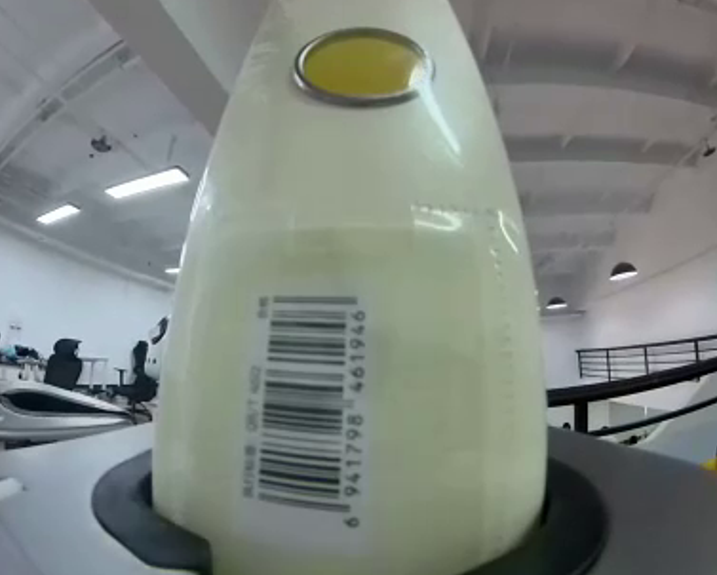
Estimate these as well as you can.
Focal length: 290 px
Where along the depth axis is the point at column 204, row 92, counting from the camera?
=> Its depth is about 0.90 meters.
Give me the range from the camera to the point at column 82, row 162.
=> 3.01 meters from the camera.
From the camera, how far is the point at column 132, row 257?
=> About 5.73 meters from the camera.
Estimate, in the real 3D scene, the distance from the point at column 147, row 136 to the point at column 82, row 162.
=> About 1.46 meters.
